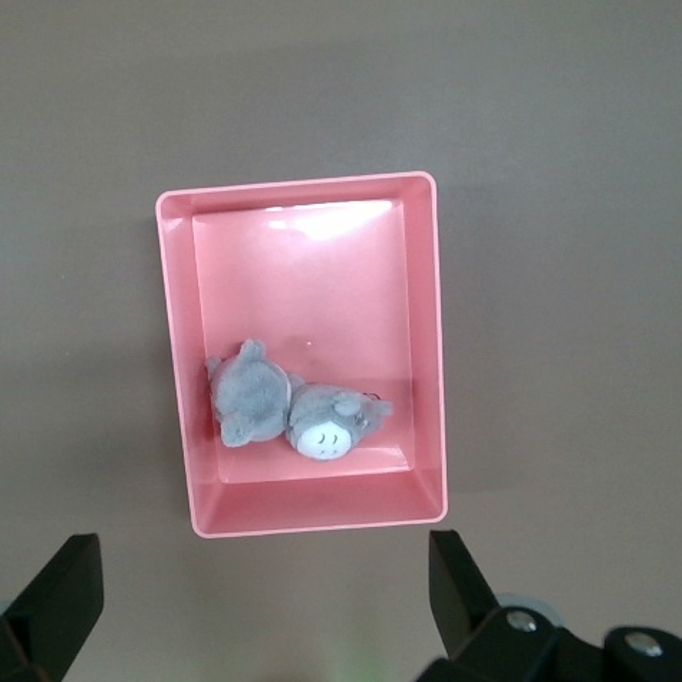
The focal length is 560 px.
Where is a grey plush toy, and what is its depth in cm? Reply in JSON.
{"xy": [295, 409], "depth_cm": 55.0}
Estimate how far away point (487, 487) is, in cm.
61.6
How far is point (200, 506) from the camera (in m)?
0.540
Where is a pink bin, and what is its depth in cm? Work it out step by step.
Location: (425, 338)
Endpoints: (294, 182), (320, 529)
Size in pixels = sqrt((320 - 294)^2 + (529 - 182)^2) = 348 px
Actual size: about 32.2 cm
Distance = focal length * actual size / size in pixels = 560 * 32.2 / 348 = 51.8 cm
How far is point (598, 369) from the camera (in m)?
0.593
